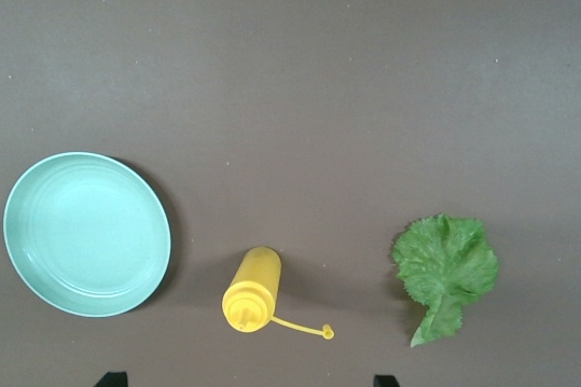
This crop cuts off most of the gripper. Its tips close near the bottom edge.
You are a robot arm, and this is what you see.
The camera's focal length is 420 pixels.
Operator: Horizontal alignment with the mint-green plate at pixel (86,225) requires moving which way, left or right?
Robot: left
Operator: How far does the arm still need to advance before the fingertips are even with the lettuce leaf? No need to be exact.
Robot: ~0.32 m
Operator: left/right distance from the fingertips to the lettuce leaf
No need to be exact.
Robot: right by 0.21 m
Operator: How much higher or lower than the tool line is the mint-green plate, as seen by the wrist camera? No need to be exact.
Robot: up by 0.03 m
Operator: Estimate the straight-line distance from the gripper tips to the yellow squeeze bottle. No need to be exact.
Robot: ~0.20 m
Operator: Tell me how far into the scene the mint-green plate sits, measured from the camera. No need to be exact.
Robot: ~0.50 m
